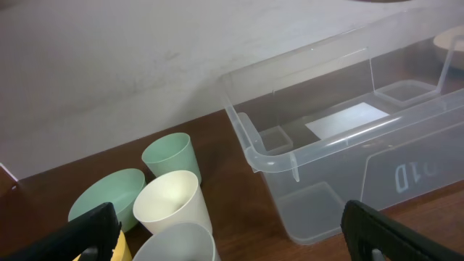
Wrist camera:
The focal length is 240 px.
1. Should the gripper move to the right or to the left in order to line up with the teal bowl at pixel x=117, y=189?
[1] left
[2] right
1
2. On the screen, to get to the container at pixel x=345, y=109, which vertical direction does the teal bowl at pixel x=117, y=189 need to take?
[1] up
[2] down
1
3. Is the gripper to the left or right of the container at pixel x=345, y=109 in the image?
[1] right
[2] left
2
